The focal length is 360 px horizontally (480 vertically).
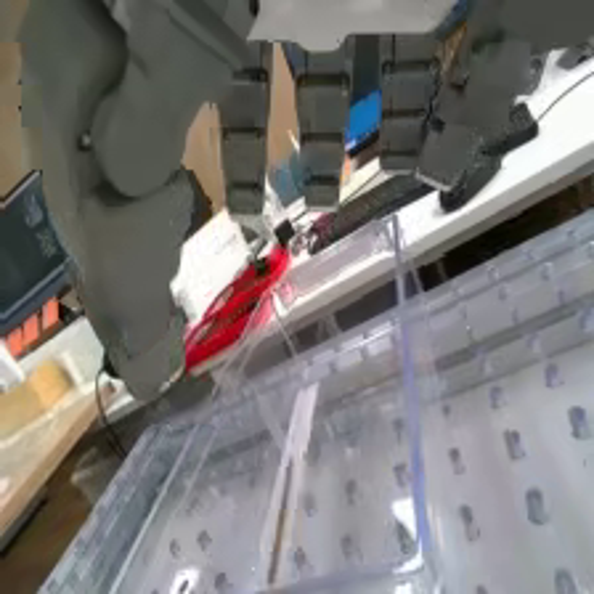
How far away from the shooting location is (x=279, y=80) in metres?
2.476

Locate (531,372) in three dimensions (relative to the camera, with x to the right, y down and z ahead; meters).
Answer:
(0.113, 0.029, 0.177)

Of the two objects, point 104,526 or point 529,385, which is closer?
point 529,385

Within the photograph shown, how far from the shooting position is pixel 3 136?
2.385m

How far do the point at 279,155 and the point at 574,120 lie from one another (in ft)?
7.263

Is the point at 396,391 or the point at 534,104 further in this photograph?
the point at 534,104

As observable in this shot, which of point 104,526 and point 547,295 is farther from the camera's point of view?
point 104,526

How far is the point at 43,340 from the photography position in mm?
1349

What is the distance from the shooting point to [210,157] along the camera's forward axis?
2.759 m

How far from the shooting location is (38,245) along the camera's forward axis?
1.290m

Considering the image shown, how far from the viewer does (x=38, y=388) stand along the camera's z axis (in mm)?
1153

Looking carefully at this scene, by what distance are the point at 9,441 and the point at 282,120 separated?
2043 mm

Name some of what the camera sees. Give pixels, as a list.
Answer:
- transparent container [415, 438]

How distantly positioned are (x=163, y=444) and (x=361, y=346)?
208 mm

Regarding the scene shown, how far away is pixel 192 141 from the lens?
9.127ft

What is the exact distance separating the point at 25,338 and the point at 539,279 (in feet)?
5.506

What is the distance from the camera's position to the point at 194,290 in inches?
39.96

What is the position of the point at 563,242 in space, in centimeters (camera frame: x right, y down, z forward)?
(16.8, -2.6, 23.1)
